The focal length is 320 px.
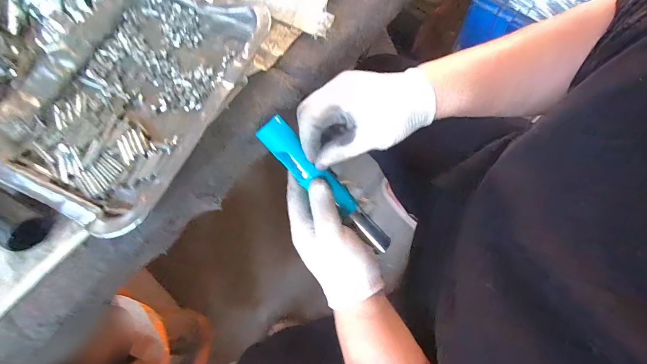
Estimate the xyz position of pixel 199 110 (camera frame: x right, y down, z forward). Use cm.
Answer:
(-11.9, -6.8, 30.5)

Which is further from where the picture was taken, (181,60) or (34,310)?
(181,60)

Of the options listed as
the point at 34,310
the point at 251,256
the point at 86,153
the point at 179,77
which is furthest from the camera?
the point at 251,256

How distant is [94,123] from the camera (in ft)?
0.988

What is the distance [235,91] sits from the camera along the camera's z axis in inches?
12.18

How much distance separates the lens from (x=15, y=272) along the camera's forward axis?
0.262 meters

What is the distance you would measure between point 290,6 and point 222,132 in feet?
0.530

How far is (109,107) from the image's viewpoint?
1.019ft

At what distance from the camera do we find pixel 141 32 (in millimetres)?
341

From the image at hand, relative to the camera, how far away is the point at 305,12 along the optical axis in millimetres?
344

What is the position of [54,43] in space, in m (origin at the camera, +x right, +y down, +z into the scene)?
(-0.284, -0.147, 0.338)

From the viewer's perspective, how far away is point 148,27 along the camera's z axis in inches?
13.55

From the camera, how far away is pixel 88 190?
0.895ft

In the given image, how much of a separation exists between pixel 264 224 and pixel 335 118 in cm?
75.8

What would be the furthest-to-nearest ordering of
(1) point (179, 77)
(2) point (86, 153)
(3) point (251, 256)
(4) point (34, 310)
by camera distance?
(3) point (251, 256)
(1) point (179, 77)
(2) point (86, 153)
(4) point (34, 310)

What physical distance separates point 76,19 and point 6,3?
8.2cm

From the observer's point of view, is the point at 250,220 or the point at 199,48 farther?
the point at 250,220

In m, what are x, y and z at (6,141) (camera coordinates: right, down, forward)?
(-0.283, -0.036, 0.284)

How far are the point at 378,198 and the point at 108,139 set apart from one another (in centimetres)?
76.4

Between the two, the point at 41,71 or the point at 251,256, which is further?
the point at 251,256

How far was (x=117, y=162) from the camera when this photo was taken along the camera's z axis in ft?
0.933

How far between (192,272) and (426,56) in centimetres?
87.3

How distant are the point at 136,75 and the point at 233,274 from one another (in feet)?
2.203
